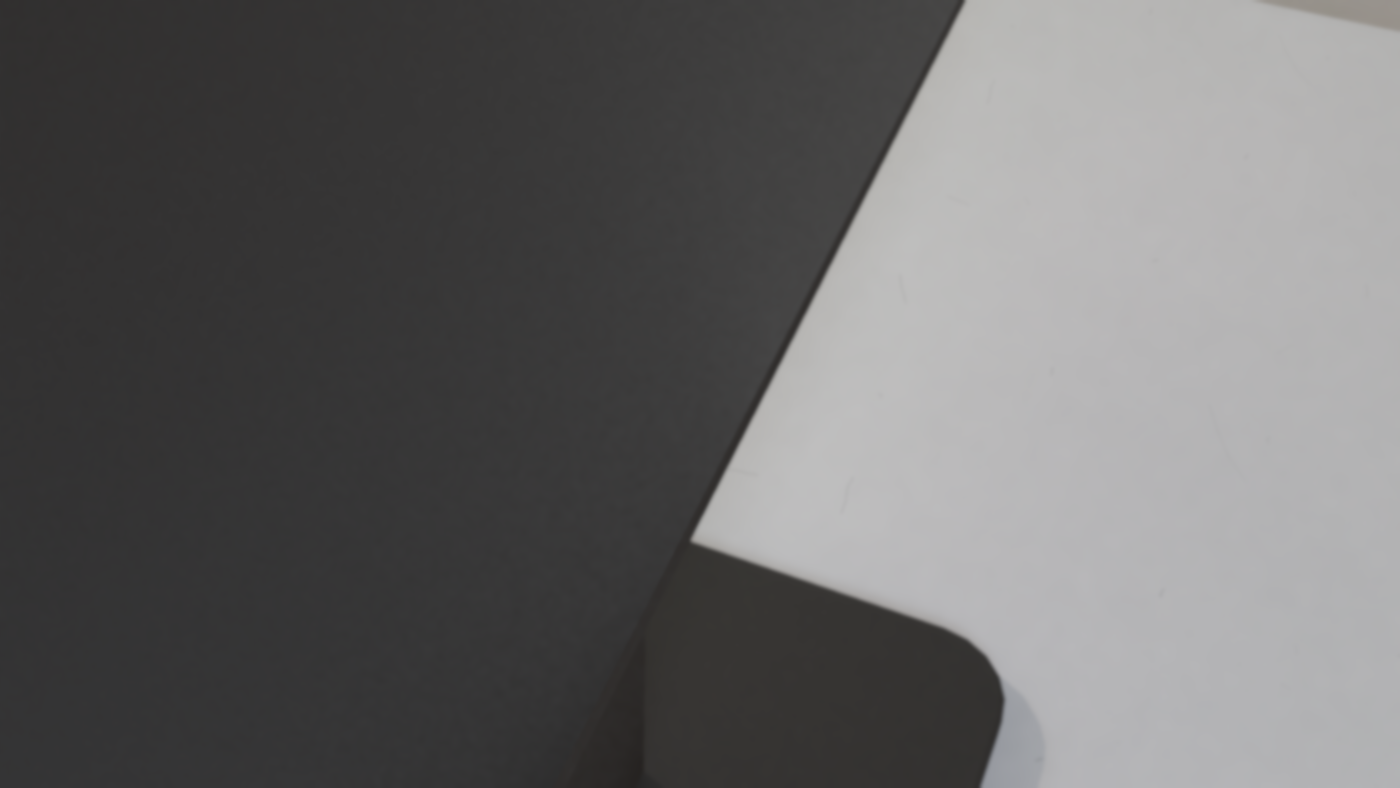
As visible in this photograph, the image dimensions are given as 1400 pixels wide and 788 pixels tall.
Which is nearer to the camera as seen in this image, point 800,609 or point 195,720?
point 195,720

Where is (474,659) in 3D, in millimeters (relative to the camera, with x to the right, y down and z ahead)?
(-37, 44, 292)

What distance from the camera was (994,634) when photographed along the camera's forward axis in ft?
1.813

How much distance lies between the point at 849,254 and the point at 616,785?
0.257 meters

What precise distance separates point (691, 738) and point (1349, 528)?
235mm

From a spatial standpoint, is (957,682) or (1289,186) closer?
(957,682)

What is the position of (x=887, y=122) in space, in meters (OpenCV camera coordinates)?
(0.053, -0.077, 0.503)

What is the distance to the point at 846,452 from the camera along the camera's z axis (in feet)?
1.969

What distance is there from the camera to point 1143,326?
64.4 cm

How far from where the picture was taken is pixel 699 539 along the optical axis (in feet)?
1.883

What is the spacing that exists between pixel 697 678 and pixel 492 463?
268 mm

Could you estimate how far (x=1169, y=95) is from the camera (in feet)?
2.406

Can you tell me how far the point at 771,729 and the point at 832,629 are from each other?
40 millimetres

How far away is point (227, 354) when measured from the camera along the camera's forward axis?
7.20 inches

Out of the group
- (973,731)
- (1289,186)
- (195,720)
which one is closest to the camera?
(195,720)

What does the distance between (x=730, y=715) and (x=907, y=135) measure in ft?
0.937

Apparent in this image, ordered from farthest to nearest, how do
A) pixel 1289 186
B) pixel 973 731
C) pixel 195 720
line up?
pixel 1289 186
pixel 973 731
pixel 195 720

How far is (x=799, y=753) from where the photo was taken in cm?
51.1

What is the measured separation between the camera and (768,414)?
0.610 meters

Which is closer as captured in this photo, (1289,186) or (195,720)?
(195,720)

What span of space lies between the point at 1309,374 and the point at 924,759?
8.80 inches

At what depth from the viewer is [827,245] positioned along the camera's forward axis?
0.474 m

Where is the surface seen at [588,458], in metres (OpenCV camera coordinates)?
(-0.020, 0.012, 0.320)
